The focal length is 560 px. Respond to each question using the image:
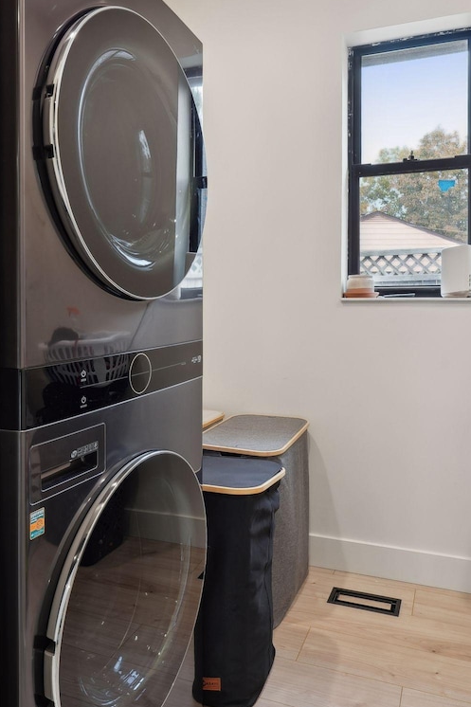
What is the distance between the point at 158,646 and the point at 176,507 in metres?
0.28

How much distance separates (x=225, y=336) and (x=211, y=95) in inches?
43.1

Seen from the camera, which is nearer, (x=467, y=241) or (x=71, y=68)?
(x=71, y=68)

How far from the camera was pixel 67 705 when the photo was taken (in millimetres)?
888

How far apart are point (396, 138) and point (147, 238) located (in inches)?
68.2

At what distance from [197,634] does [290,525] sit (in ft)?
2.24

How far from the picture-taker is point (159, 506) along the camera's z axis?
1.15 meters

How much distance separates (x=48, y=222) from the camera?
2.65 feet

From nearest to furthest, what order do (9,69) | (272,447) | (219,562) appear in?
(9,69) < (219,562) < (272,447)

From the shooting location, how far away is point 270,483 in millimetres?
1597

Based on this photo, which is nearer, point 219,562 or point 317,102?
point 219,562

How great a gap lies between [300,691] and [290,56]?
2.32m

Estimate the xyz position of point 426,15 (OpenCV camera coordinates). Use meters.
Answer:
(0.75, -1.32, 2.10)

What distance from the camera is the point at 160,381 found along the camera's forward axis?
45.5 inches

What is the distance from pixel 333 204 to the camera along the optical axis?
2.28 metres

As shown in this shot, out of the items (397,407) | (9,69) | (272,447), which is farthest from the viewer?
(397,407)

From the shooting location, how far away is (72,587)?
87 centimetres

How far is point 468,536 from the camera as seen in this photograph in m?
2.16

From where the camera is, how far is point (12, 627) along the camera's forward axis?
81 cm

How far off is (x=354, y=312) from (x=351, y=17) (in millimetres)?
1205

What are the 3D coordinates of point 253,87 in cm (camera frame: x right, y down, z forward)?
(8, -116, 238)

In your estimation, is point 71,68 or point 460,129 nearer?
point 71,68

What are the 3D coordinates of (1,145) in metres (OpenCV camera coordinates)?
(-0.33, -0.29, 0.77)
